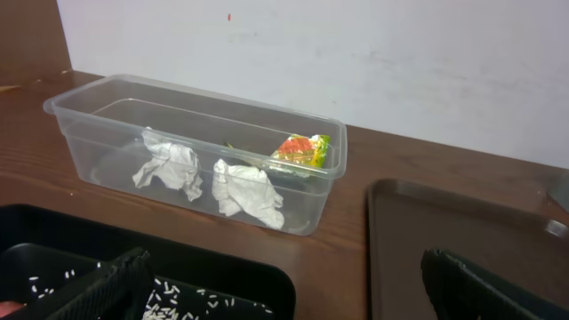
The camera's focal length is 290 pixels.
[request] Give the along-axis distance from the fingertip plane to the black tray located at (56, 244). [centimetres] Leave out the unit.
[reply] 13
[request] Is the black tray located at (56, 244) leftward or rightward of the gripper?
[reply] left
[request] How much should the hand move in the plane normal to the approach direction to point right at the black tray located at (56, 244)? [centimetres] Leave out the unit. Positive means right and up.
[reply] -21, -11
